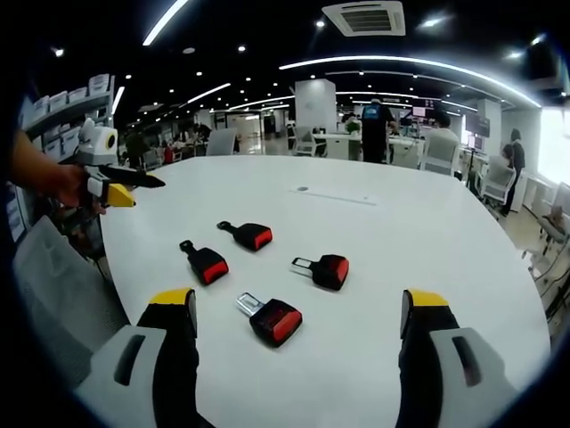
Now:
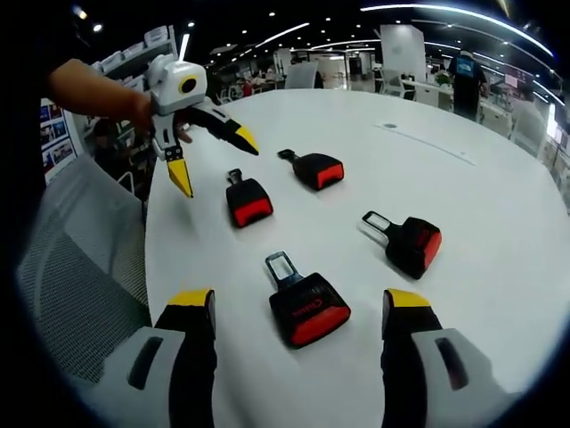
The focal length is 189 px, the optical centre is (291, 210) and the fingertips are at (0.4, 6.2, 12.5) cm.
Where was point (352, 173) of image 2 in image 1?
[277, 234]
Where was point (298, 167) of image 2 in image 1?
[238, 235]
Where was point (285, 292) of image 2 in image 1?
[258, 313]
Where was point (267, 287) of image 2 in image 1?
[242, 316]
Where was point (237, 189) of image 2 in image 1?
[197, 257]
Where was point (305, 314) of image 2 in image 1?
[276, 319]
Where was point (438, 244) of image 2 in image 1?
[347, 267]
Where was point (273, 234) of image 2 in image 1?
[234, 285]
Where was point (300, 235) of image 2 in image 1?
[253, 282]
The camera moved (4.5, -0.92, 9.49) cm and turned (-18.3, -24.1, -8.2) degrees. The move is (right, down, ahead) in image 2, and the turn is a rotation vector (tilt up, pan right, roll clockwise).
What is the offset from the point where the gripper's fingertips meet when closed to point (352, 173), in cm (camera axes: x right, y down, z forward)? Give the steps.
Same point in image 1: (277, 234)
Lens distortion: small
Without the rotation = (277, 234) rotated by (18.3, 24.1, 8.2) degrees = (361, 176)
Shift in x = 361 - 352 = 9 px, too small to triangulate
Estimated depth ≈ 28.4 cm
Right of the camera ≈ 9.6 cm
Down from the camera ≈ -5.8 cm
Offset = (right, down, depth) - fingertips = (9.6, -5.8, 28.4) - (0.4, 6.2, 12.5) = (9.2, -12.0, 15.9) cm
Between the fingers? no
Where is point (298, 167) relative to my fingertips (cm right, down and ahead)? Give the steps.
Same point in image 1: (238, 235)
Lens distortion: too large to triangulate
Estimated depth ≈ 27.9 cm
Right of the camera ≈ 1.1 cm
Down from the camera ≈ -6.5 cm
Offset = (right, down, depth) - fingertips = (1.1, -6.5, 27.9) - (0.4, 6.2, 12.5) = (0.7, -12.7, 15.4) cm
Between the fingers? no
